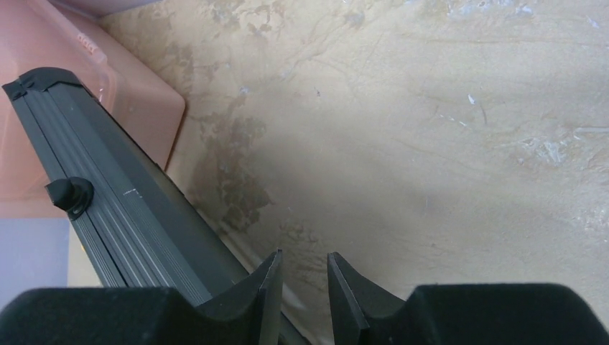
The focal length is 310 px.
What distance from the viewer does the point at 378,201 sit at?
0.954 feet

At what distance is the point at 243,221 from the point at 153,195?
0.747 feet

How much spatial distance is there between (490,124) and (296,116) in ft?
0.616

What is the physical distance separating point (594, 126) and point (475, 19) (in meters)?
0.113

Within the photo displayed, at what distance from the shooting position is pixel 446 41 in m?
0.254

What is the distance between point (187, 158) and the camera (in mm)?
461

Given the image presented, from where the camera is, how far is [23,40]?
34.1 centimetres

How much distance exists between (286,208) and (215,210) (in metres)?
0.124

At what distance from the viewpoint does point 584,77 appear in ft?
0.674

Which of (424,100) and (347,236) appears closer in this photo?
(424,100)

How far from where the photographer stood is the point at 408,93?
273mm

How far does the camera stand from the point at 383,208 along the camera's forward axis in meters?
0.289

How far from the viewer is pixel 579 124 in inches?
8.17

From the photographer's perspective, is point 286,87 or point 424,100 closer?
point 424,100

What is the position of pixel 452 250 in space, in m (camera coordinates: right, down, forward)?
(0.117, 0.061, 0.255)

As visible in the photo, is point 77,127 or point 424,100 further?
point 424,100

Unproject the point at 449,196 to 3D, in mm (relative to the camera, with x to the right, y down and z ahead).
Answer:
(115, 16, 255)

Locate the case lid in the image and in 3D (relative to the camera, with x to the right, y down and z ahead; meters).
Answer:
[44,108], at (-0.189, -0.048, 0.219)
